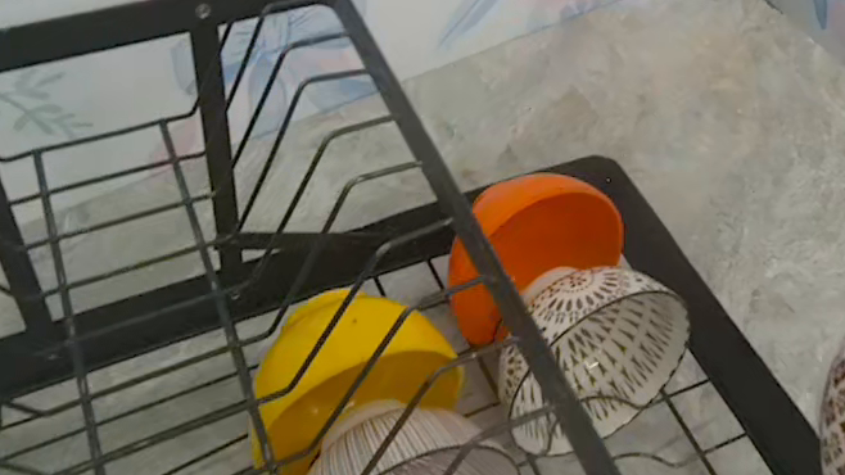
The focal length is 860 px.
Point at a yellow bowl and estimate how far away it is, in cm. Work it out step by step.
Pixel: (302, 379)
Endpoints: (261, 411), (435, 327)
Size in pixels = sqrt((435 - 261)^2 + (411 - 327)^2) = 193 px
Physical size: about 8.9 cm
Depth = focal length * physical size / size in pixels = 860 * 8.9 / 193 = 39.7 cm
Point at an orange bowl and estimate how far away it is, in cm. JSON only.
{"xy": [550, 224], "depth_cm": 49.9}
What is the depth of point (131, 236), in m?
0.567
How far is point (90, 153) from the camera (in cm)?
56.7
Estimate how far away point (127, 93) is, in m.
0.560
